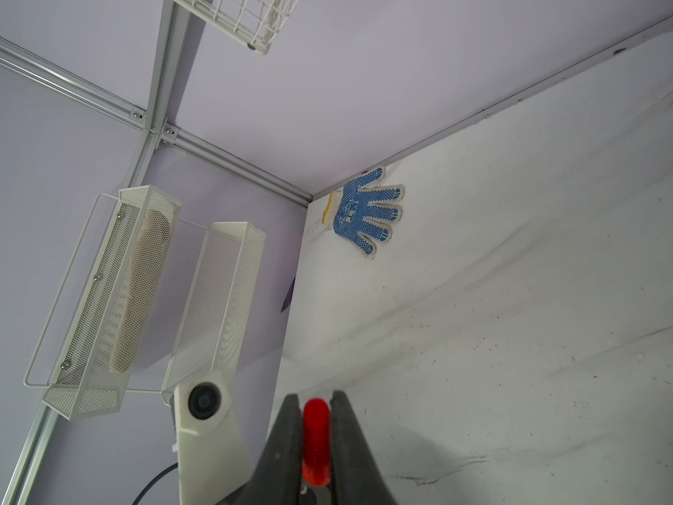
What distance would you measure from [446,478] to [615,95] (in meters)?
0.408

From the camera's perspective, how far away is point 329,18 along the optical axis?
1.116 ft

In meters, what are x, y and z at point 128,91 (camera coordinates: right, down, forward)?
(-0.400, -0.289, 0.503)

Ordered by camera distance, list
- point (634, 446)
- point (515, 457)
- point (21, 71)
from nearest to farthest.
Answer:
1. point (634, 446)
2. point (515, 457)
3. point (21, 71)

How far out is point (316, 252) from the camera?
66.4cm

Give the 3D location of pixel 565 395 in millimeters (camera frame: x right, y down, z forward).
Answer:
(201, 118, 273)

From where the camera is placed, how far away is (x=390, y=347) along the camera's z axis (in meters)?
0.430

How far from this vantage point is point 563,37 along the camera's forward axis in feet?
1.089

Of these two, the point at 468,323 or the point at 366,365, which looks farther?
the point at 366,365

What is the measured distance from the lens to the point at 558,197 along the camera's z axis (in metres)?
0.318

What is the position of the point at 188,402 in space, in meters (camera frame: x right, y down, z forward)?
(-0.100, 0.094, 0.185)

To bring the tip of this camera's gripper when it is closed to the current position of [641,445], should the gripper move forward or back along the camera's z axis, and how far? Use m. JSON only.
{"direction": "forward", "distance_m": 0.138}

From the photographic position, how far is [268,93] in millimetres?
465

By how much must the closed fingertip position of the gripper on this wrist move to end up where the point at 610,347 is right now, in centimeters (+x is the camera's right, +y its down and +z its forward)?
(23.6, 2.5, 16.4)

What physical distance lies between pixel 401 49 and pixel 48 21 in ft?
1.746

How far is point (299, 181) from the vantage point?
0.725m

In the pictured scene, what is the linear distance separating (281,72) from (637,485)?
1.805 feet

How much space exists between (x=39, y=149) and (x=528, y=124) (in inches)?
30.54

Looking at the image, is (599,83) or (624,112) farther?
(599,83)

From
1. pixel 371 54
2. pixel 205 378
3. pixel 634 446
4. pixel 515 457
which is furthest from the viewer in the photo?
pixel 371 54

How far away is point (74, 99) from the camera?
494mm

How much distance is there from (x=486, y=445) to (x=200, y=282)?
1.756ft

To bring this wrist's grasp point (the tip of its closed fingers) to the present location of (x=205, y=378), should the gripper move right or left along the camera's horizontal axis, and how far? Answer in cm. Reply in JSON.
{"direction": "left", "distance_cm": 8.5}

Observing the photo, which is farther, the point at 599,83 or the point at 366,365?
the point at 366,365

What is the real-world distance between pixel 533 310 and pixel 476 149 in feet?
0.699

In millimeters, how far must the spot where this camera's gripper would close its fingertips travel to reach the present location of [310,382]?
495

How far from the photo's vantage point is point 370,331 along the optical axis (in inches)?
18.47
